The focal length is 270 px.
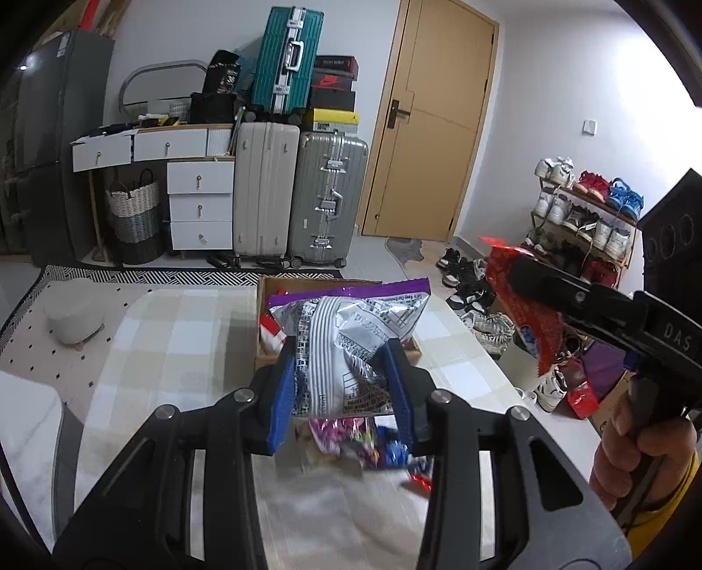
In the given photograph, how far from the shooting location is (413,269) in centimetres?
222.9

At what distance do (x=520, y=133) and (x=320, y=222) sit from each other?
7.914 ft

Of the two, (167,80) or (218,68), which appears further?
(167,80)

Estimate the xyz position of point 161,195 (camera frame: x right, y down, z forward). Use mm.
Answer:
(-1209, -542, 1456)

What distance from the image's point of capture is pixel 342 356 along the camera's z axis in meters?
0.124

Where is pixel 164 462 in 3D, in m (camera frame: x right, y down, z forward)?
(-0.049, 0.051, 0.049)

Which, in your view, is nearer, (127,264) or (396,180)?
(127,264)

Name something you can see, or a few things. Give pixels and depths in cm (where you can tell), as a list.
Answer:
- cardboard box (336, 284)
- silver packet (351, 332): 13.3 cm
- red swoosh logo (330, 80): 136.3 cm

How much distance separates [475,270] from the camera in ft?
7.543

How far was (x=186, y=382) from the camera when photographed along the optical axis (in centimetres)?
39.4

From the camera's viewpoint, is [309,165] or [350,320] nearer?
[350,320]

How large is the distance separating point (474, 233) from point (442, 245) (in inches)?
18.70

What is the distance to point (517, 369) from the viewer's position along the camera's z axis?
1169 millimetres

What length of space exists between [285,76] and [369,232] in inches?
70.87

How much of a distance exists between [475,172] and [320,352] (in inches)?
132.33

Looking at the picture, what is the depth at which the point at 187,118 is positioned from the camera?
1.254 m

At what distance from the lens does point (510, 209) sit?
2.401 metres

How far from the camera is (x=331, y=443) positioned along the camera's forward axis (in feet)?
1.085
